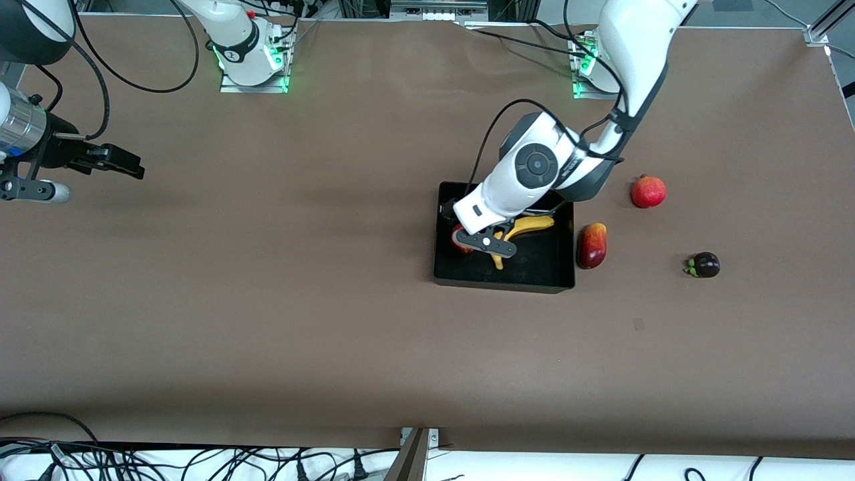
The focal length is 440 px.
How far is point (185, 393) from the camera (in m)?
0.998
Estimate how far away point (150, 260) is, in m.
1.097
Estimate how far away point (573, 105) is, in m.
1.242
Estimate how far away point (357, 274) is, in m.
1.087
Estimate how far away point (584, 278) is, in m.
1.080
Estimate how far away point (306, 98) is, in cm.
125.7
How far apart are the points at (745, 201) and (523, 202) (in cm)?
82.5
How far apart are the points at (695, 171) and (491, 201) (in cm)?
75.9
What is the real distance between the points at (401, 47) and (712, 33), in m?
0.944
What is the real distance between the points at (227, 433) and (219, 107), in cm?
86.5
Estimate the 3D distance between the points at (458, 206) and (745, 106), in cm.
102.5
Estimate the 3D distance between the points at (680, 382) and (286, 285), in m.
0.961
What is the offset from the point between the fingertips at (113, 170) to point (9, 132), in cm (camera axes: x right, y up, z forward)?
3.1, 1.1, -21.7
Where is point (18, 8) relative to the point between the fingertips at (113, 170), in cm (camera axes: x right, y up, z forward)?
11.7, 11.8, -29.8
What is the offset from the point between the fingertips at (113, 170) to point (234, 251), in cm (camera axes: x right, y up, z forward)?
4.3, -14.7, 36.4
